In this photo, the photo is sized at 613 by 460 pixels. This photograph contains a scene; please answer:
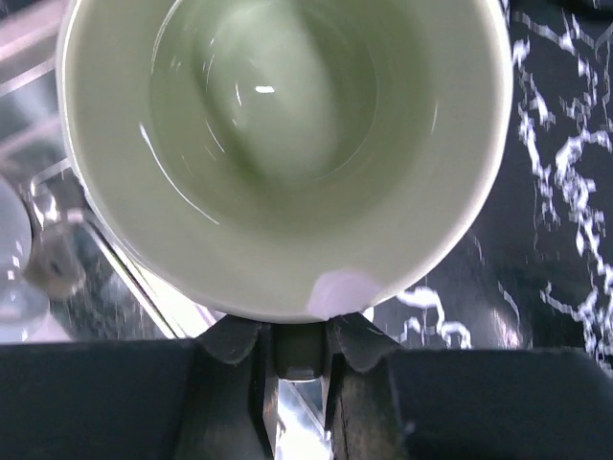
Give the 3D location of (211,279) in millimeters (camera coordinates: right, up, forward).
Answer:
(-26, -12, 99)

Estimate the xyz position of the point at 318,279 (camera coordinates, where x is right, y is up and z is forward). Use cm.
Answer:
(0.3, -1.3, 10.4)

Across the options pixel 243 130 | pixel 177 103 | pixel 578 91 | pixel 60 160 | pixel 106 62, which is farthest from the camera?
pixel 578 91

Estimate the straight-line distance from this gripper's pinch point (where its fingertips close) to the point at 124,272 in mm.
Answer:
123

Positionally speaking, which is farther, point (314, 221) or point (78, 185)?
point (78, 185)

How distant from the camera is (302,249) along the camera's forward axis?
11.5 cm

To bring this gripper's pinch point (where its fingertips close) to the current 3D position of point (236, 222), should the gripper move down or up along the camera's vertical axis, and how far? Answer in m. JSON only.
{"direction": "up", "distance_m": 0.023}

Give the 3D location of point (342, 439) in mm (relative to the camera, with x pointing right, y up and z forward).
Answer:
(7, -44, 78)

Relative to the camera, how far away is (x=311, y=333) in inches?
4.38

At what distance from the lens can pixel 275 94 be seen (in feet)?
0.448

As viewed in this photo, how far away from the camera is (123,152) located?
96mm

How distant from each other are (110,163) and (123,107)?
0.016 meters

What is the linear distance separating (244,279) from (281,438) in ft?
0.675

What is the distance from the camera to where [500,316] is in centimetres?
27.4

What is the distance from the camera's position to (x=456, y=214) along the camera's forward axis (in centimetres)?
8.8

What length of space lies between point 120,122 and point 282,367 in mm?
81

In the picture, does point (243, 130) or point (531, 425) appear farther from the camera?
point (243, 130)

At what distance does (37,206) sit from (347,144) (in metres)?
0.171

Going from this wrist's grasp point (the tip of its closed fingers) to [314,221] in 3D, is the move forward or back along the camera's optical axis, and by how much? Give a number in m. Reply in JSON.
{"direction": "back", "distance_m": 0.025}

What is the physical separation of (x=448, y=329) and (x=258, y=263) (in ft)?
0.677

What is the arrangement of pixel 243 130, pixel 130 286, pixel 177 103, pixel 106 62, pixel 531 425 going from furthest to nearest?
pixel 130 286 → pixel 243 130 → pixel 177 103 → pixel 106 62 → pixel 531 425

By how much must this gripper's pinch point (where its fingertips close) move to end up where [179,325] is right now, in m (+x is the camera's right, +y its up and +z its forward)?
(-0.077, -0.037, 0.079)

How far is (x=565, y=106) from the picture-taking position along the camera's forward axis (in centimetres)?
24.6

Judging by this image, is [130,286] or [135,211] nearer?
[135,211]

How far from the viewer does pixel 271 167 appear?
14.1 centimetres

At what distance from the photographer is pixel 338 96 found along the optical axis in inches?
5.40

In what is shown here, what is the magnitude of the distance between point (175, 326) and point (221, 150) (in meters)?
0.137
